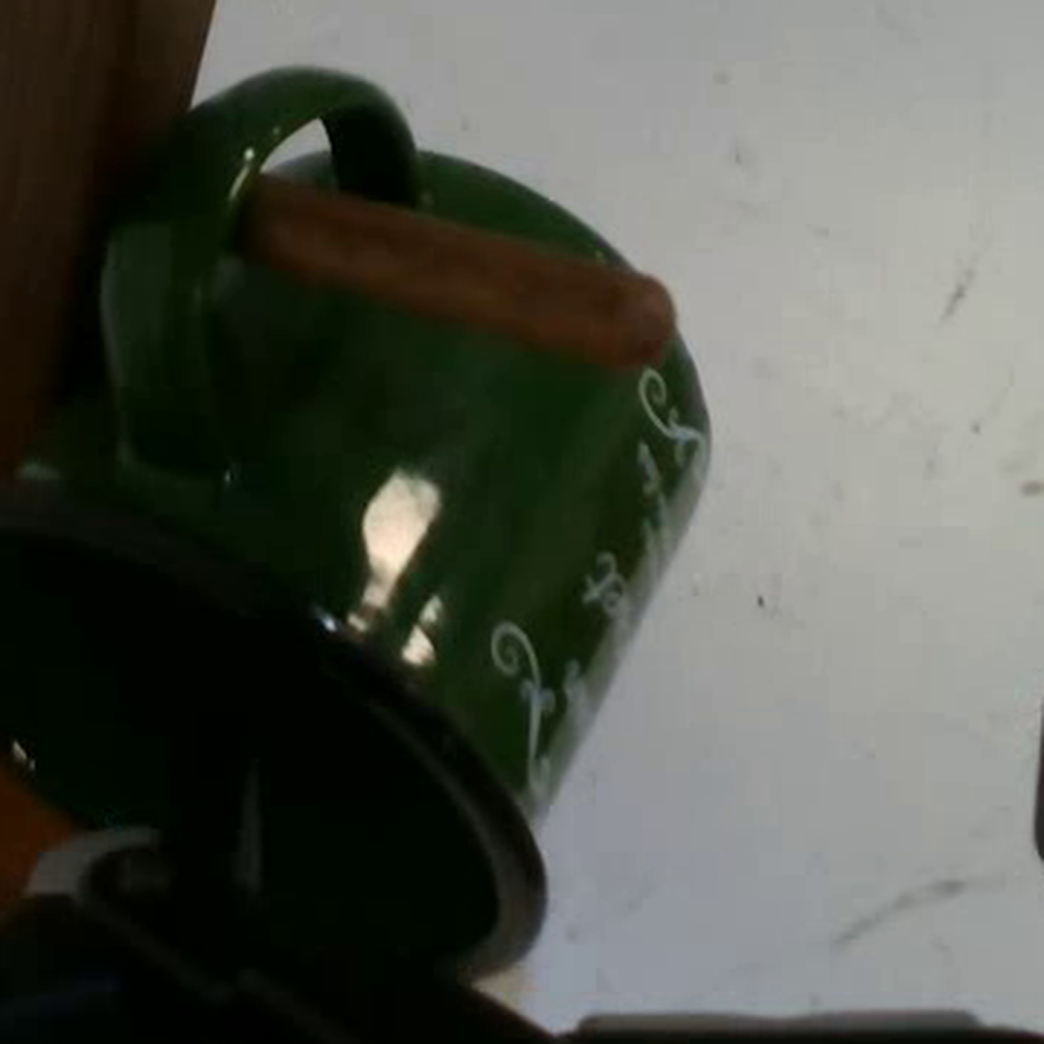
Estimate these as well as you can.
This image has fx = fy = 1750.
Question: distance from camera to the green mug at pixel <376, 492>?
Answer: Looks like 19.3 centimeters.

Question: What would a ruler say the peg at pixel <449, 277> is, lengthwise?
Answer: That's around 4.5 centimeters.

